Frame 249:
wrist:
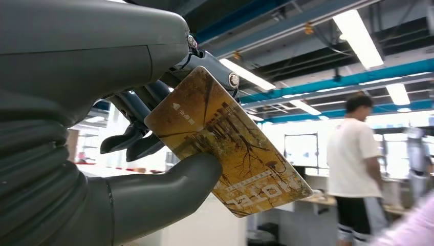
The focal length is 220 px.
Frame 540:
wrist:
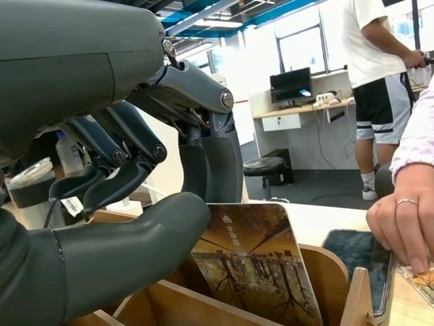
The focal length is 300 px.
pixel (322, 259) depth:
4.5in
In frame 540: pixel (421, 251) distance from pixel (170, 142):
13.1in
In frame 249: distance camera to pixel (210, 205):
16.5in
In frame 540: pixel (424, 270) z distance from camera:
11.4in
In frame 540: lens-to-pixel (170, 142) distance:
17.7in
